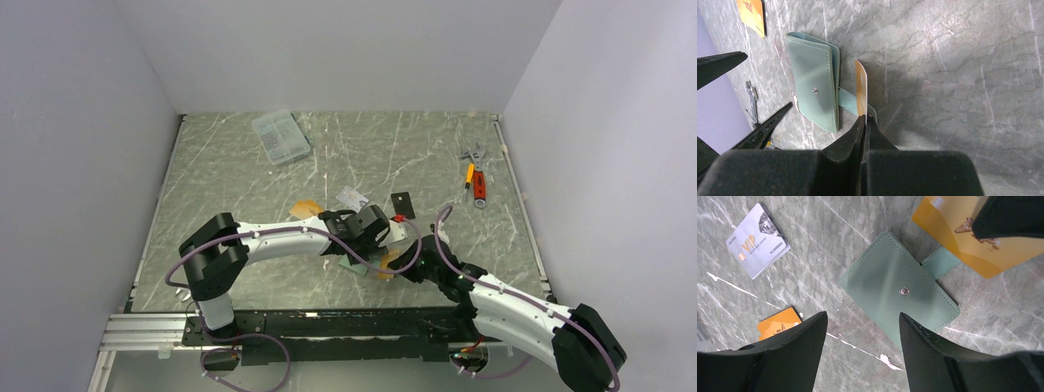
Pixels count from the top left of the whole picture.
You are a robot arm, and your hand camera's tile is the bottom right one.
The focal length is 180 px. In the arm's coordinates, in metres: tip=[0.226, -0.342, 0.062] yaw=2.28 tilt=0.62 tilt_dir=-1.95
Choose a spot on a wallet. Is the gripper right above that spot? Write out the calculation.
Wallet: at (892, 286)
Going straight down, the gripper lands at: (874, 301)
Error right in the image ≈ 0.018 m
Error up in the image ≈ 0.019 m
Image right, in the arm's axes = (cos(yaw), sin(yaw)) = (cos(2.28), sin(2.28)) = (-0.651, 0.759)
Image up, in the arm's axes = (-sin(yaw), cos(yaw)) = (-0.759, -0.651)
Move = error right × image right + error up × image up = 0.018 × (-0.651, 0.759) + 0.019 × (-0.759, -0.651) = (-0.026, 0.001) m
New position = tip + move = (0.226, -0.342) + (-0.026, 0.001) = (0.200, -0.341) m
Distance to move = √((-0.026)² + 0.001²) = 0.026 m
Lined up (within 0.02 m)? 0.026 ≥ 0.02, so no
